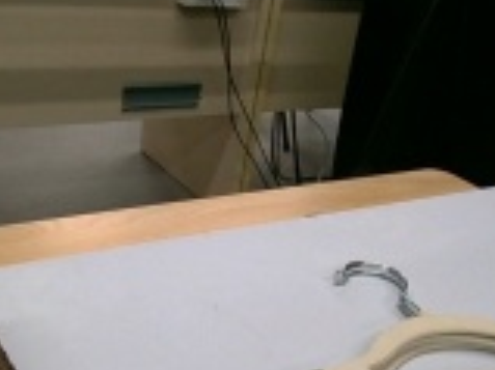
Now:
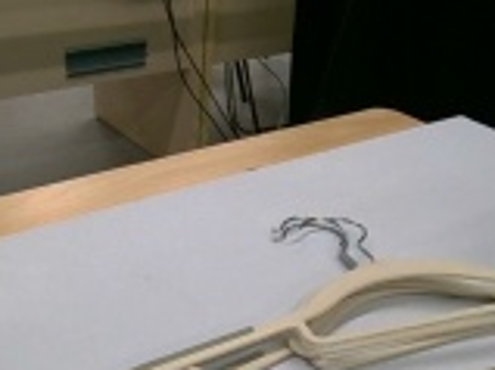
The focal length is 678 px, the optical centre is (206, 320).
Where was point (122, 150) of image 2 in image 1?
[164, 186]
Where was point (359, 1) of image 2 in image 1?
[413, 66]
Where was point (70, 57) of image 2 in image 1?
[127, 92]
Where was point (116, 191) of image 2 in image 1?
[182, 222]
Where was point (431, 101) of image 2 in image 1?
[474, 168]
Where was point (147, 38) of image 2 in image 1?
[202, 82]
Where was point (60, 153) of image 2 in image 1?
[104, 183]
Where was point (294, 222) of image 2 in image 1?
[356, 268]
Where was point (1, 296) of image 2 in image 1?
[77, 310]
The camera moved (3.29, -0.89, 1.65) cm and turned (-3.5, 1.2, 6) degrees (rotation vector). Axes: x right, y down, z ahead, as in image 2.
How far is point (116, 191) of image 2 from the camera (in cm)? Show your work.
In image 1: (182, 222)
Lens distortion: small
Without the rotation = (182, 222) rotated by (3.5, -1.2, -6) degrees = (155, 183)
Shift in x = 155 − 116 = 39 px
Pixels from centre = 155 − 206 = -51 px
Depth = (focal length × move right − pixels from centre × move ahead) / shift = (678 × 3.29 − (-51) × 1.65) / 39 = (2230.62 − (-84.15)) / 39 = 2314.77 / 39 = 59.4 cm
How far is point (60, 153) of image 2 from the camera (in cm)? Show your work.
In image 1: (104, 183)
Lens distortion: small
Without the rotation = (104, 183) rotated by (3.5, -1.2, -6) degrees = (72, 151)
Shift in x = 72 − 60 = 12 px
Pixels from centre = 72 − 206 = -134 px
Depth = (focal length × move right − pixels from centre × move ahead) / shift = (678 × 3.29 − (-134) × 1.65) / 12 = (2230.62 − (-221.1)) / 12 = 2451.72 / 12 = 204.3 cm
